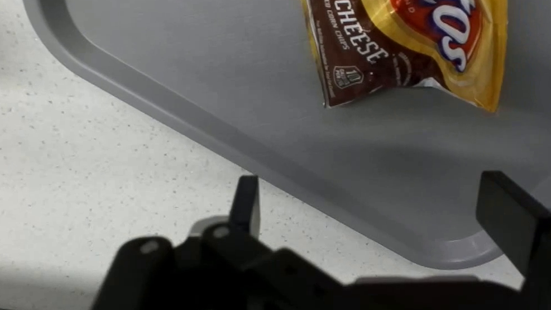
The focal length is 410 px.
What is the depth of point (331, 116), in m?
0.309
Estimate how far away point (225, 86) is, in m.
0.303
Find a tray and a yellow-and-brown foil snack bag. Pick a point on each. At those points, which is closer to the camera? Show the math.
Tray: pixel (170, 23), depth ≈ 28.2 cm
Yellow-and-brown foil snack bag: pixel (406, 3), depth ≈ 22.4 cm
Comparison: 22.4 < 28.2
Answer: yellow-and-brown foil snack bag
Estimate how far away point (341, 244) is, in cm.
37.8
